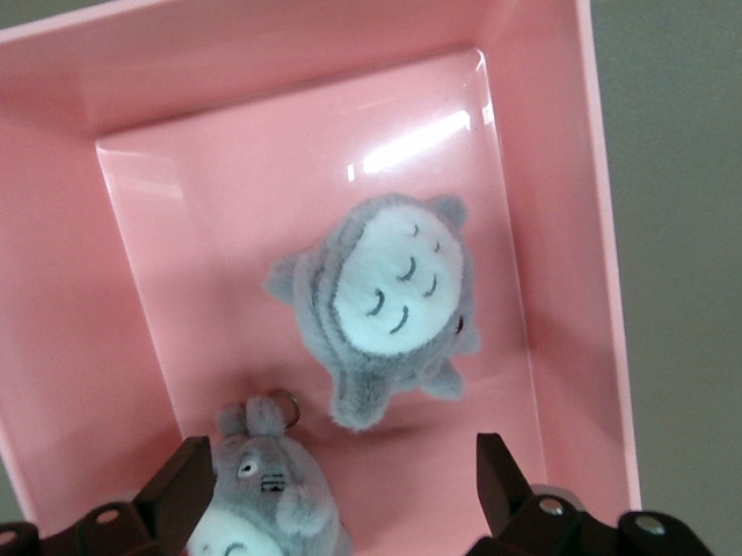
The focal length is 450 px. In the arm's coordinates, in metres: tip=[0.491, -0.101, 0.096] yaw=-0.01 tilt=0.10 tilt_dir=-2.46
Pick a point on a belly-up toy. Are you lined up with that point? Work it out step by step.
Belly-up toy: at (388, 304)
Spot straight below the gripper: (350, 416)
Offset right in the image ≈ 0.016 m
Offset up in the image ≈ 0.046 m
Image right, in the arm's axes = (cos(yaw), sin(yaw)) = (cos(-0.01), sin(-0.01)) = (1.000, -0.010)
Image up, in the arm's axes = (-sin(yaw), cos(yaw)) = (0.010, 1.000)
Move = offset right · image right + offset up · image up = 0.016 · (1.000, -0.010) + 0.046 · (0.010, 1.000) = (0.016, 0.046) m
Goal = tip + move = (0.491, -0.101) + (0.016, 0.046) = (0.507, -0.055) m
Distance to move = √(0.016² + 0.046²) = 0.049 m
Lined up (within 0.02 m)? 0.049 ≥ 0.02, so no
